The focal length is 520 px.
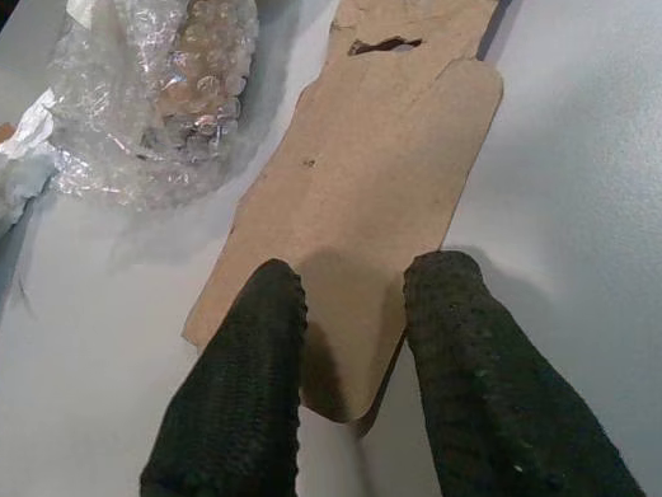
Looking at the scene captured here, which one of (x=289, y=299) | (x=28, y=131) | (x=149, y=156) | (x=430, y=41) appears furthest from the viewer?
(x=28, y=131)

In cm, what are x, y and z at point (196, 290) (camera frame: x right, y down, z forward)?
(-4.1, 1.3, 15.7)

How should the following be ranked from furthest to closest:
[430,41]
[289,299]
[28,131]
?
[28,131] > [430,41] > [289,299]

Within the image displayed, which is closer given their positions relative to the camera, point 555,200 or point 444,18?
point 555,200

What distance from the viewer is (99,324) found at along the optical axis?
0.185 meters

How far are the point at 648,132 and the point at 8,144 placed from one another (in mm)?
289

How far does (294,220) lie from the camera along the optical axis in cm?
13.6

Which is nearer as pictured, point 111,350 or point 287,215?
point 287,215

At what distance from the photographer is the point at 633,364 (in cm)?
7.9

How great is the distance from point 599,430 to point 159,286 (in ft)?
0.452

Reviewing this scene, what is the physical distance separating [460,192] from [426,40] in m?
0.047

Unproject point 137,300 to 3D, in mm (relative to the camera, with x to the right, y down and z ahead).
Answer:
(-67, 18, 176)

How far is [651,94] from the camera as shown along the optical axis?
0.309ft

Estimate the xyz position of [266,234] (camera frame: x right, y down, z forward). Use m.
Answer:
(-0.018, -0.004, 0.142)

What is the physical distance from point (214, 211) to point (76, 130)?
0.055 m

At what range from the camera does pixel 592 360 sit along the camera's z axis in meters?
0.081

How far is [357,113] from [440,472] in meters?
0.088

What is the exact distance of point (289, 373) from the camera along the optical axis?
7.2cm

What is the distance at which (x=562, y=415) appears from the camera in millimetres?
68

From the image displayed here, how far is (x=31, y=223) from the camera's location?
0.268 m

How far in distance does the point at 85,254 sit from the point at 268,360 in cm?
17.4

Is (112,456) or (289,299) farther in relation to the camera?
(112,456)

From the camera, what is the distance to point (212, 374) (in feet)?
0.219
